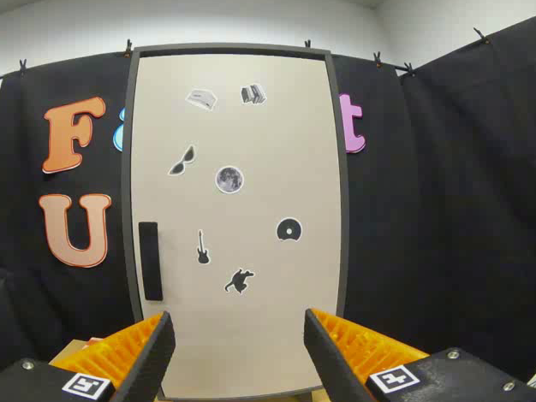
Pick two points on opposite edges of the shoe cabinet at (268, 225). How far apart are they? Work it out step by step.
Real span ~ 35.4 cm
Opposite edges: (124, 231), (347, 222)
Span in pixels = sqrt((347 - 124)**2 + (231 - 222)**2) = 223 px
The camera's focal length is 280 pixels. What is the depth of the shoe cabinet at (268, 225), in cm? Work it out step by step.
Depth = focal length * real span / span in pixels = 280 * 35.4 / 223 = 44.4 cm
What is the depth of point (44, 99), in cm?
89.9
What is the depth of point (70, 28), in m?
0.972
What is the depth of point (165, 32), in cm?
105.9
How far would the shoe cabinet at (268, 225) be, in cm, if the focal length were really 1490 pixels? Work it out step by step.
Depth = focal length * real span / span in pixels = 1490 * 35.4 / 223 = 236.5 cm
